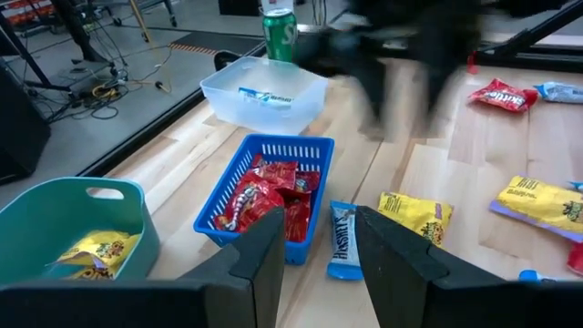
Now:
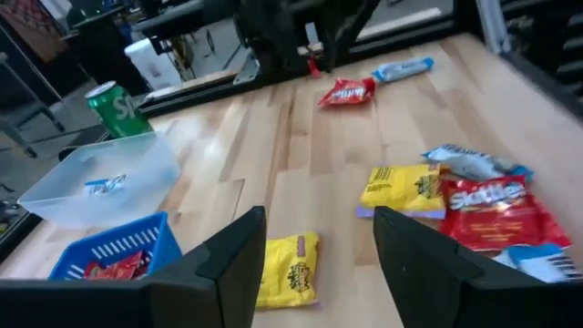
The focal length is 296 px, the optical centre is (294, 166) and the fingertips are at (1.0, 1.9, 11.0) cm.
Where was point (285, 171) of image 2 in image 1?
[423, 145]
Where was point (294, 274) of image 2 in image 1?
[429, 229]
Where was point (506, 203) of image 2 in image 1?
out of view
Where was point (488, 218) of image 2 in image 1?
out of view
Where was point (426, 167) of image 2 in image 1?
[579, 195]
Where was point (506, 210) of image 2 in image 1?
out of view
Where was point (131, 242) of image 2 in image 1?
[293, 151]
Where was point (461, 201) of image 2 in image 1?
out of view
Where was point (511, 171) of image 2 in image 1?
out of view
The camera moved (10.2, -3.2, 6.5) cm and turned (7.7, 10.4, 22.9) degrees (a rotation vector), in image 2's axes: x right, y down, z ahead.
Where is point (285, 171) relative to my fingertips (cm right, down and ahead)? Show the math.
Match in image 1: (423, 145)
Lens distortion: small
Corrected for the turn = (423, 145) rotated by (-7.7, -10.4, -22.9) degrees = (354, 149)
Disparity in x = 354 − 285 = 69 px
Pixels from centre = 354 − 294 = 60 px
Depth = (focal length × move right − pixels from centre × move ahead) / disparity = (296 × 10.2 − 60 × 6.5) / 69 = (3019.2 − 390) / 69 = 2629.2 / 69 = 38.1 cm
Right of the camera = (x − centre x) × depth / focal length = (285 − 294) × 38.1 / 296 = -1.2 cm
Down from the camera = (y − centre y) × depth / focal length = (171 − 166) × 38.1 / 296 = 0.6 cm
From the fingertips = (right, down, depth) − fingertips = (-1.2, 0.6, 38.1) − (1.0, 1.9, 11.0) = (-2.2, -1.3, 27.1) cm
Between the fingers? no
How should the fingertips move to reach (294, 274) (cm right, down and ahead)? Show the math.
Match in image 1: (429, 229)
Lens distortion: small
Corrected for the turn = (429, 229) rotated by (-7.7, -10.4, -22.9) degrees = (393, 219)
Disparity in x = 393 − 294 = 99 px
Pixels from centre = 393 − 294 = 99 px
Depth = (focal length × move right − pixels from centre × move ahead) / disparity = (296 × 10.2 − 99 × 6.5) / 99 = (3019.2 − 643.5) / 99 = 2375.7 / 99 = 24.0 cm
Right of the camera = (x − centre x) × depth / focal length = (294 − 294) × 24.0 / 296 = 0.0 cm
Down from the camera = (y − centre y) × depth / focal length = (274 − 166) × 24.0 / 296 = 8.8 cm
From the fingertips = (right, down, depth) − fingertips = (0.0, 8.8, 24.0) − (1.0, 1.9, 11.0) = (-1.0, 6.9, 13.0) cm
Between the fingers? no
